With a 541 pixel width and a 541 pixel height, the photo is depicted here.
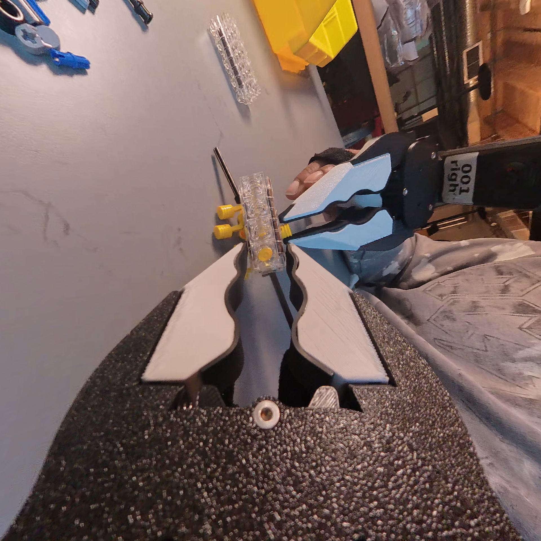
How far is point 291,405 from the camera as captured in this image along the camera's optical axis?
0.183 m

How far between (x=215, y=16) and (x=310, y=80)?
0.363 metres

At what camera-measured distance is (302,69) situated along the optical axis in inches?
17.25

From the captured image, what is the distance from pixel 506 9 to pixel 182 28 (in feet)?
23.437

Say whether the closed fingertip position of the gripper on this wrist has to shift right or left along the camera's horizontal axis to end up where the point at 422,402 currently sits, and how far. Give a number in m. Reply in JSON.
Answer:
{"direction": "right", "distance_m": 0.039}

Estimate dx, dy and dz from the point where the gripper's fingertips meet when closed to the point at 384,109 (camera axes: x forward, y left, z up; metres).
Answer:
(0.436, -0.296, 0.402)

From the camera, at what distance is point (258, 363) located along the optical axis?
0.565 ft

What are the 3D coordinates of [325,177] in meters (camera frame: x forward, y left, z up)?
(0.163, -0.039, 0.067)

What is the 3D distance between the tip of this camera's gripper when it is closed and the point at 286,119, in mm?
269

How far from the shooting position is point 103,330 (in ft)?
0.317

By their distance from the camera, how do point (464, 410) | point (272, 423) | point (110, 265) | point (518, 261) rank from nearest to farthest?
point (272, 423) → point (110, 265) → point (464, 410) → point (518, 261)

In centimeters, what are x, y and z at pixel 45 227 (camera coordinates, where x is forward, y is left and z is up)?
(8.8, 8.7, 1.7)

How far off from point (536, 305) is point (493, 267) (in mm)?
68

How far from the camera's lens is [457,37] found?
4282mm

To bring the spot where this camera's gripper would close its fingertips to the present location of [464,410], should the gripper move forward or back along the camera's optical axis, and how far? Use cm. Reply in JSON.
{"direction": "forward", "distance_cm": 7.6}

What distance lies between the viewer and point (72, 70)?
10.8cm

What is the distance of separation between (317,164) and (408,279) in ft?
0.867

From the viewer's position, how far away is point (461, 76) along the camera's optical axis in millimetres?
4414

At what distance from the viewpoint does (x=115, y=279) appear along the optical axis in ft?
0.343

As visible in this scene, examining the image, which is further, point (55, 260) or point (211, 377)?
point (55, 260)

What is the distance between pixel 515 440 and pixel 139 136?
374 mm

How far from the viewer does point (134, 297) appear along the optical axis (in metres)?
0.109

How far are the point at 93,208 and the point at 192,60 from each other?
0.162 m

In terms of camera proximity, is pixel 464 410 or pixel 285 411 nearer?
pixel 285 411

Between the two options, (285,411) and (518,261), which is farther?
(518,261)

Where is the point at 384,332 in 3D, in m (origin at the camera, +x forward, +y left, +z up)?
(0.078, -0.039, -0.021)

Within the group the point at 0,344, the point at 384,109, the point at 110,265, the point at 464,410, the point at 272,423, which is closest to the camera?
the point at 272,423
